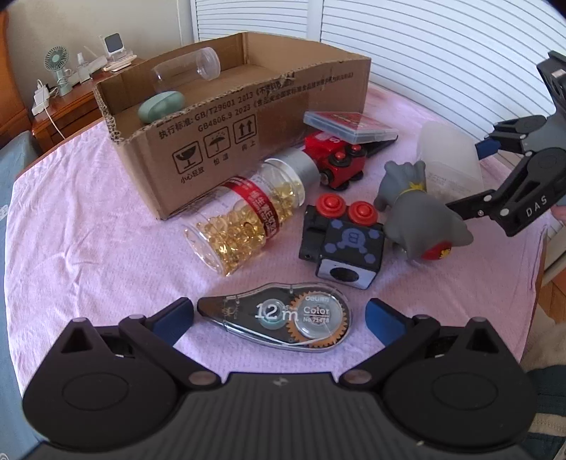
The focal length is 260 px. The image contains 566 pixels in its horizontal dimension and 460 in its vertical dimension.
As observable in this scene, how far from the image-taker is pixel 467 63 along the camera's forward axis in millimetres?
329

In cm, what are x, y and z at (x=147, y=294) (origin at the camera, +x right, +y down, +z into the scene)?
(-8.6, 3.7, 15.5)

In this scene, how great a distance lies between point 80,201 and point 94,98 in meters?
0.674

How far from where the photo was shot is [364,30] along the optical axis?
17.71 inches

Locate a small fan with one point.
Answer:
[57,63]

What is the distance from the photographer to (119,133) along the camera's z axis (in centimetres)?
13.3

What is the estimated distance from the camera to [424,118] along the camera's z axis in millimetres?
295

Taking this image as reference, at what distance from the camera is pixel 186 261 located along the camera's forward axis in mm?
170

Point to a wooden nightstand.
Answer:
(67, 117)

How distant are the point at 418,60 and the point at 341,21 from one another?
22.0 centimetres

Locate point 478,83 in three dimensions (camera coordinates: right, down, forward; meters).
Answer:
(0.395, -0.306, 0.339)

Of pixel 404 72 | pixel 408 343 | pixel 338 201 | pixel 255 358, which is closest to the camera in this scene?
pixel 408 343

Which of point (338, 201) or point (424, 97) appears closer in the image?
point (338, 201)

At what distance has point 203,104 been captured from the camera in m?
0.146

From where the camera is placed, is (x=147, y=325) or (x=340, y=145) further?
(x=340, y=145)

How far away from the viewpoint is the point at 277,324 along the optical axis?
136mm

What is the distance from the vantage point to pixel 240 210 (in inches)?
5.57

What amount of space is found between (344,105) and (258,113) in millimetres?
110

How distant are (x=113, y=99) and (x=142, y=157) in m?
0.244
